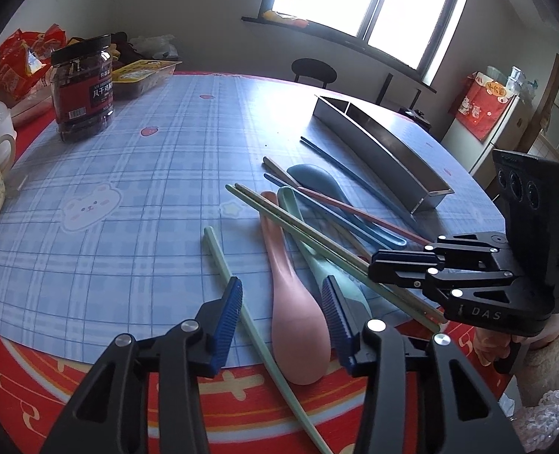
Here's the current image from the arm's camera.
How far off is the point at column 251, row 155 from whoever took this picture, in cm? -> 25.3 cm
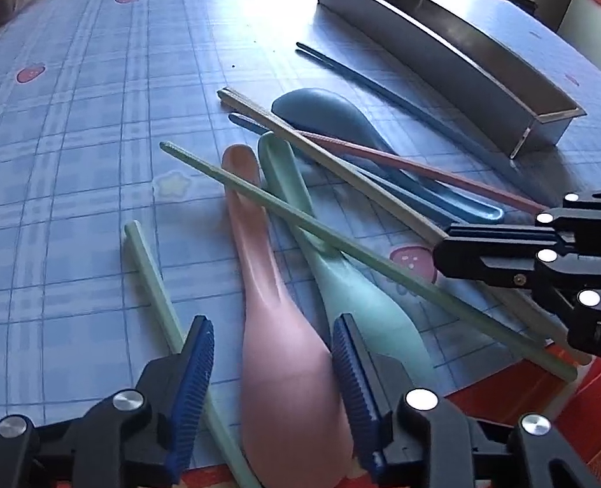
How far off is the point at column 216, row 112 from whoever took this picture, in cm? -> 21.8 cm
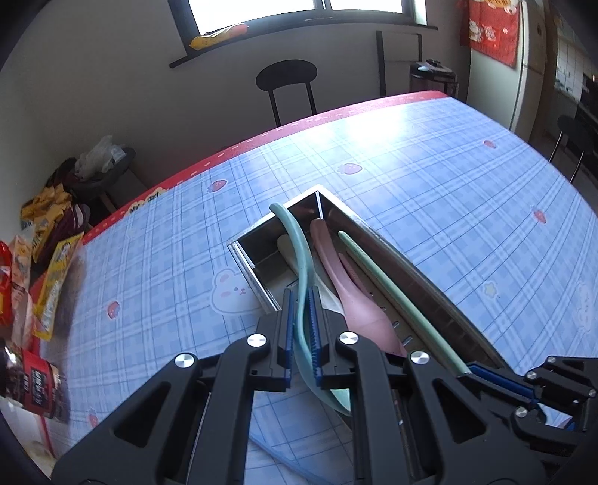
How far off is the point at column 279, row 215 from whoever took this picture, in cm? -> 15.9 cm
